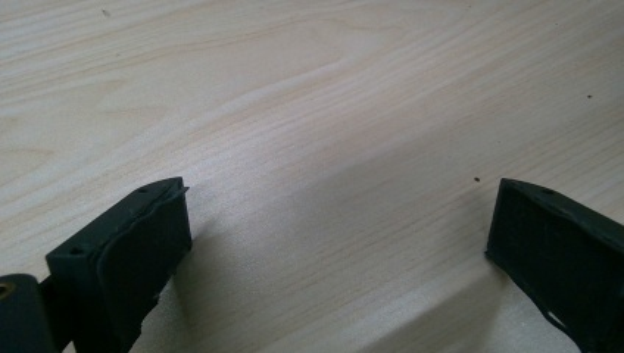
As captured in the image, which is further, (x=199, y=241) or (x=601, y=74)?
(x=601, y=74)

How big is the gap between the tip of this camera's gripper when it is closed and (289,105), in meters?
0.040

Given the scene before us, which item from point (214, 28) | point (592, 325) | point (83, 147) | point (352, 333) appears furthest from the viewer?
point (214, 28)

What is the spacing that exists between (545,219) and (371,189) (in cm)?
4.9

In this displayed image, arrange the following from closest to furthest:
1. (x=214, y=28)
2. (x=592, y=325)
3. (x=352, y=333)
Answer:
(x=592, y=325) < (x=352, y=333) < (x=214, y=28)

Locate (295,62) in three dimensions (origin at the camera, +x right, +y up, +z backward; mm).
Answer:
(-6, 47, -132)

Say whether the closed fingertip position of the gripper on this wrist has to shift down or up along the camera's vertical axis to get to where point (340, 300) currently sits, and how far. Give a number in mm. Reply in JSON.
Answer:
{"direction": "down", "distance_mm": 30}

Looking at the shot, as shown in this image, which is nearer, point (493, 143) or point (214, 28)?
point (493, 143)

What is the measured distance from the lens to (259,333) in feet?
0.288

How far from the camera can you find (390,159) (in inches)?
4.42

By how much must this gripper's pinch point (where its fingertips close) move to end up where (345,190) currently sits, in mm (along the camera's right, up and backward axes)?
(1, 2, 6)

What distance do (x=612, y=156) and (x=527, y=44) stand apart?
58 mm

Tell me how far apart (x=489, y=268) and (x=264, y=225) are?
2.77 inches

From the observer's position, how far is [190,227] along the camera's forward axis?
0.328 feet

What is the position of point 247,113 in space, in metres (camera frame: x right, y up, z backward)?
(-0.024, 0.023, -0.120)

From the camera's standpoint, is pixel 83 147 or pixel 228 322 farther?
pixel 83 147

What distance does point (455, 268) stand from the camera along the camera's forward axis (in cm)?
9.6

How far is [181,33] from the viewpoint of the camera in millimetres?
139

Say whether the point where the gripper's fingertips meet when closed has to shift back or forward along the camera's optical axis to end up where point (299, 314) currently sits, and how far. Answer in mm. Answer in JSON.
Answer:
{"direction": "back", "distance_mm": 22}

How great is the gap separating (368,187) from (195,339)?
0.069 m

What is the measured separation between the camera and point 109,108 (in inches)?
4.74

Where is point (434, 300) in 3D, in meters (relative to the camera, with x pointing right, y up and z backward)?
(0.036, -0.036, -0.092)

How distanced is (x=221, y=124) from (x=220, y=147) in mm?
10

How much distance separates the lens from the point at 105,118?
0.388 ft

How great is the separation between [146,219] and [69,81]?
96mm

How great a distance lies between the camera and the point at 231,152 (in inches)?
4.43

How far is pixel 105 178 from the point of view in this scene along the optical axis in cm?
10.7
